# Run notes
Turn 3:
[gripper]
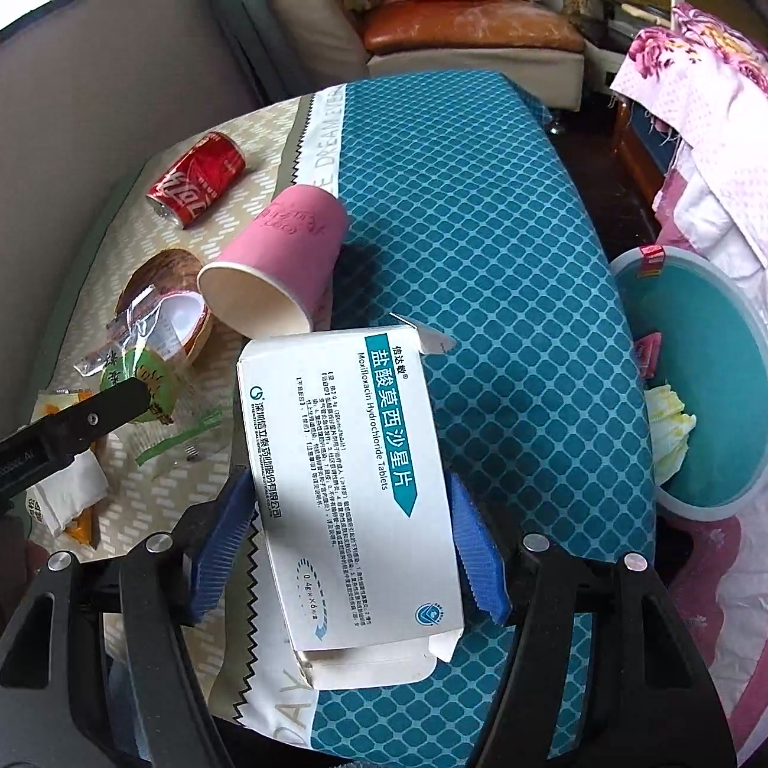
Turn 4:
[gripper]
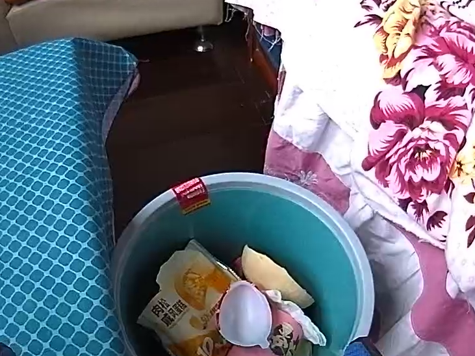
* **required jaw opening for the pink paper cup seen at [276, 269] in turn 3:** 9.8 centimeters
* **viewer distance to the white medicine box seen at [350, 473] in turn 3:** 10.8 centimeters
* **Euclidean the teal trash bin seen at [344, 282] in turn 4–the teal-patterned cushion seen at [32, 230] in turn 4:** 28.4 centimeters
